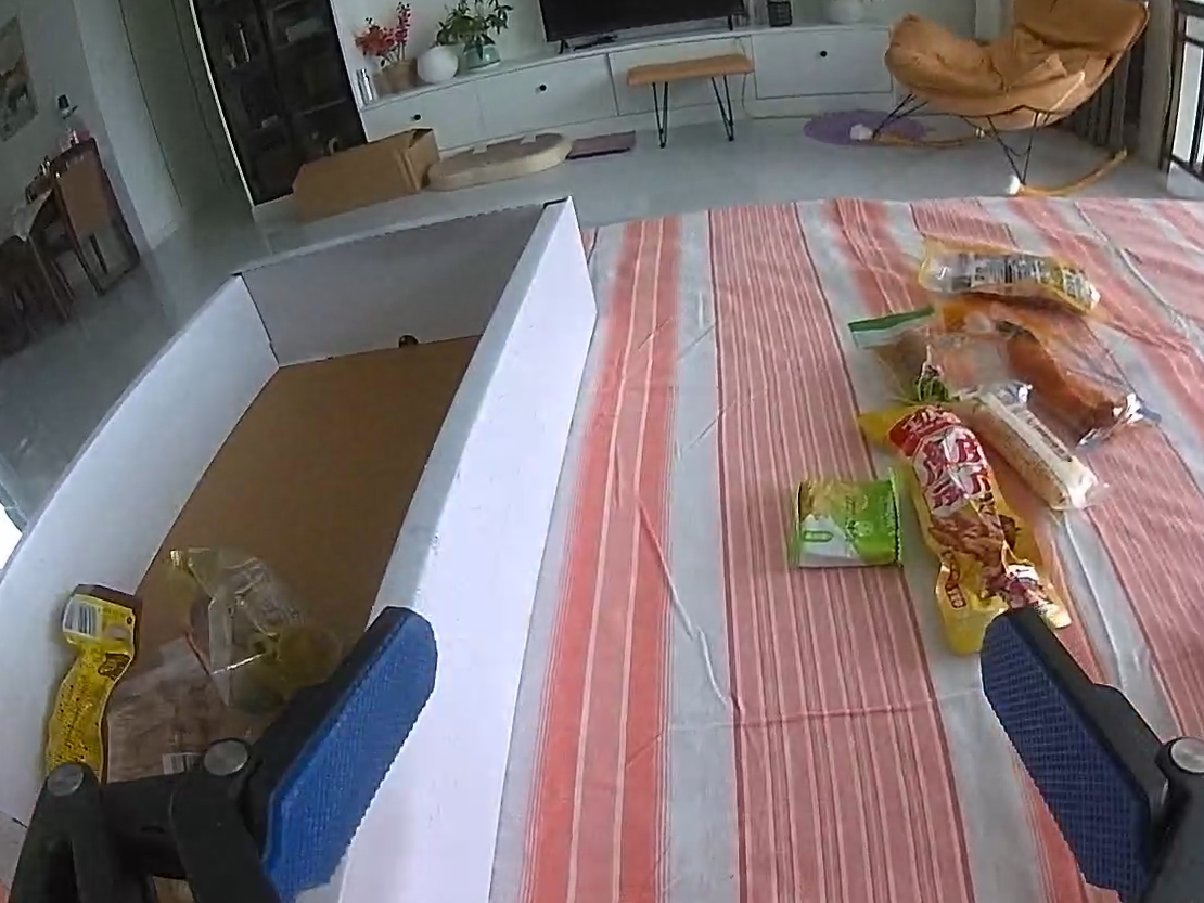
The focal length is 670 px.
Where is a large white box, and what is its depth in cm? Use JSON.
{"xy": [131, 488], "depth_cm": 33.5}
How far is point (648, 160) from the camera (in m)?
2.345
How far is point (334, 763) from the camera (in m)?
0.071
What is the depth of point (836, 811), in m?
0.215
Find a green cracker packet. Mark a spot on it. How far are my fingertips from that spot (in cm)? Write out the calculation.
Where the fingertips would meet: pixel (700, 598), depth ≈ 13.1 cm
Green cracker packet: pixel (848, 521), depth ≈ 31.3 cm
Forward = object depth − fingertip depth = 31.3 − 13.1 = 18.2 cm
Right of the fingertips ≈ 7.1 cm
Down from the fingertips ≈ 1.2 cm
Total distance = √(forward² + right² + down²) = √(18.2² + 7.1² + 1.2²) = 19.6 cm
